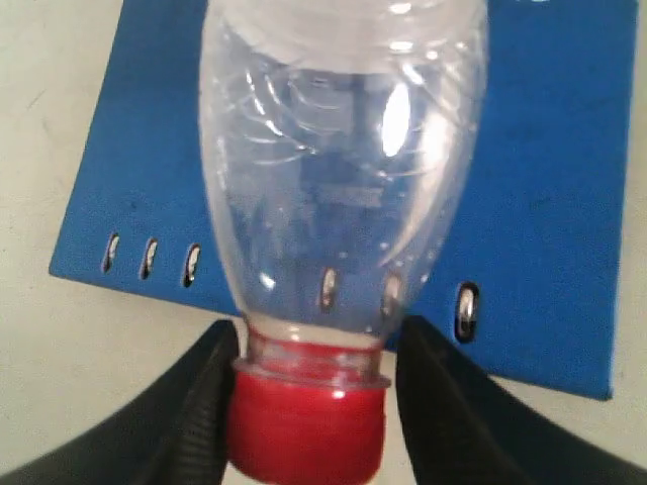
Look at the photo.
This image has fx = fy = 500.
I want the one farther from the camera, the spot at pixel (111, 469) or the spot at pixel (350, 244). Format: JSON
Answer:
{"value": "spot at pixel (350, 244)"}
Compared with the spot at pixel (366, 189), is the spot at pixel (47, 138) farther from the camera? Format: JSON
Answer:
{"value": true}
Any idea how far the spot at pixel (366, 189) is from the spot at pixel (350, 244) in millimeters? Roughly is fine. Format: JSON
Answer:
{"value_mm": 16}
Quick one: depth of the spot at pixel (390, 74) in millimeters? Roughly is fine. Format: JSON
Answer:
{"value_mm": 140}
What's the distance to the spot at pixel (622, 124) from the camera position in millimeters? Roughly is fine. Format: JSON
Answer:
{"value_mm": 119}
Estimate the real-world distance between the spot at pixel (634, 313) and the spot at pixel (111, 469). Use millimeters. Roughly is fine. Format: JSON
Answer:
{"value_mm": 122}
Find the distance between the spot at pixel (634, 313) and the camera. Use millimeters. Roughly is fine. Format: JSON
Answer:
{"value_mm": 126}
